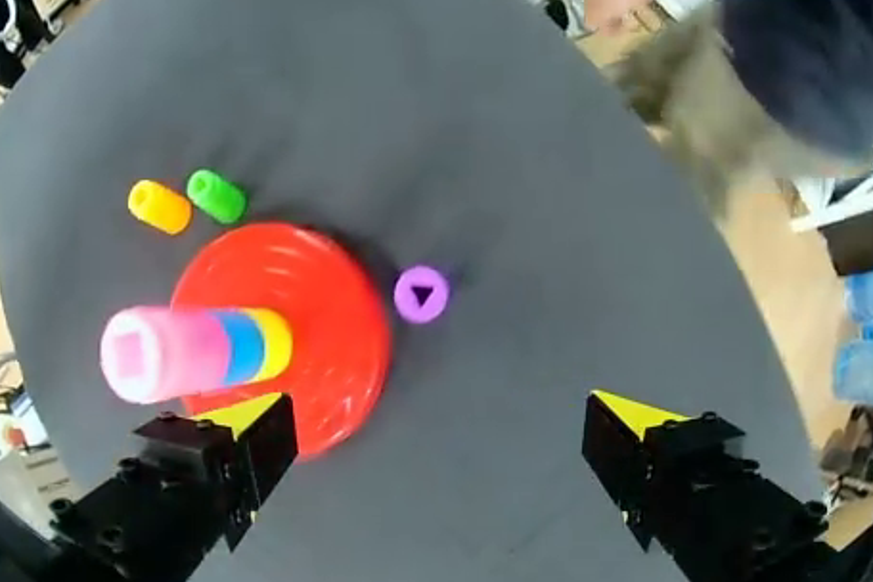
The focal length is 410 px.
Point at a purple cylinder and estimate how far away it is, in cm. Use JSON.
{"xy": [422, 295], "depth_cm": 24.4}
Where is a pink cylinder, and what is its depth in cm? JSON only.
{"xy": [161, 353], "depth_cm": 11.5}
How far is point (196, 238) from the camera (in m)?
0.281
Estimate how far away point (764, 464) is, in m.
0.288
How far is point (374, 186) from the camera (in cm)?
30.1
